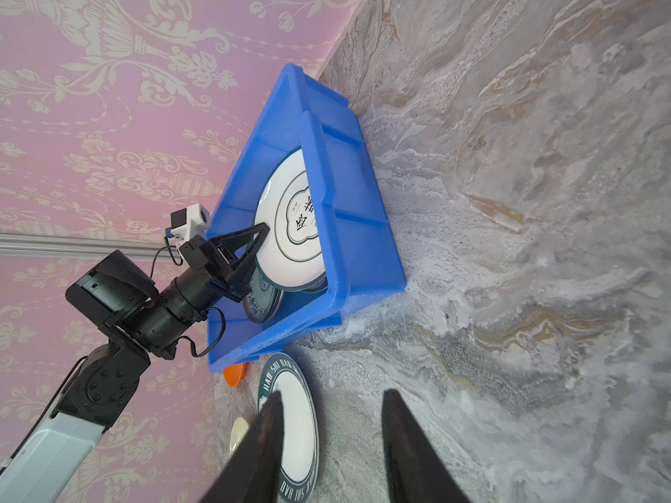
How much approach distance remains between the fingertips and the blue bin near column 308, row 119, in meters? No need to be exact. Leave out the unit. 0.21
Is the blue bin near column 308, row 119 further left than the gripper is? Yes.
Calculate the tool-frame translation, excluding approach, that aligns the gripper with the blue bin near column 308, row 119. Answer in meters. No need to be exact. left: 0.02, then up: 0.07
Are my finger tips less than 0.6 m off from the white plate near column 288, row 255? Yes.
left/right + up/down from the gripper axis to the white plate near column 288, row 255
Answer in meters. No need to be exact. left: 0.05, then down: 0.09
